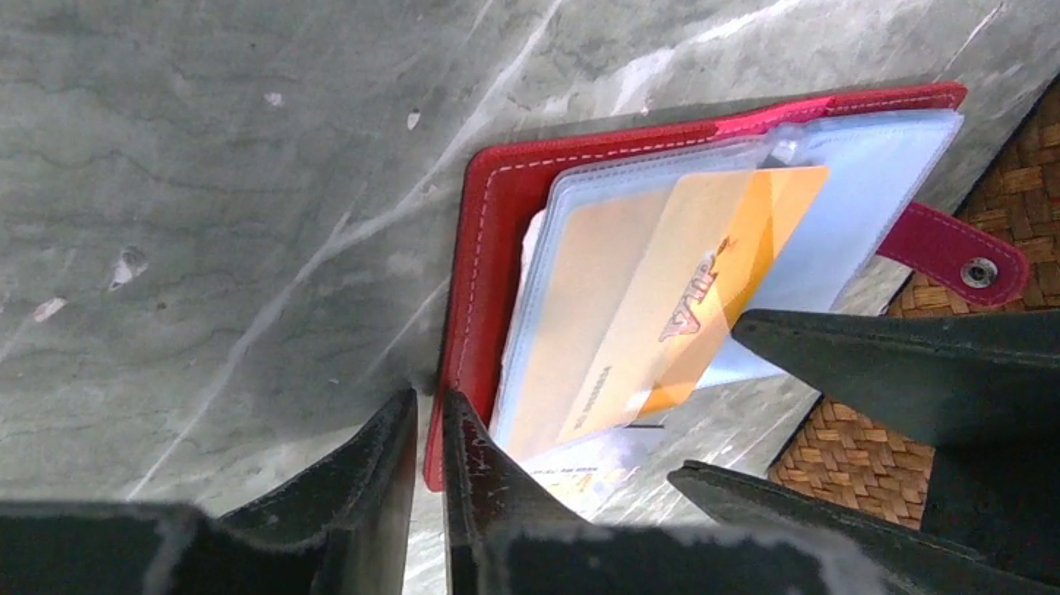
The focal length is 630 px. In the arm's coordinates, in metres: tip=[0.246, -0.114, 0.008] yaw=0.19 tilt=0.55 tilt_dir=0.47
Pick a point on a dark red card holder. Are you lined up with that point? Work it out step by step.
Dark red card holder: at (934, 243)
Spot straight below the gripper: (420, 392)
Gap right in the picture ≈ 0.179 m
Gap up in the picture ≈ -0.004 m
Picture right, in the arm's axes = (cos(yaw), sin(yaw)) = (cos(0.19), sin(0.19)) = (0.982, 0.189)
Picture up, in the arm's axes = (-sin(yaw), cos(yaw)) = (-0.189, 0.982)
Move = gap right × picture right + gap up × picture up = 0.179 × (0.982, 0.189) + (-0.004) × (-0.189, 0.982) = (0.177, 0.030) m
New position = tip + move = (0.246, -0.114) + (0.177, 0.030) = (0.423, -0.084) m
Length of the move = √(0.177² + 0.030²) = 0.180 m
Lined up (within 0.02 m)? 0.180 ≥ 0.02, so no
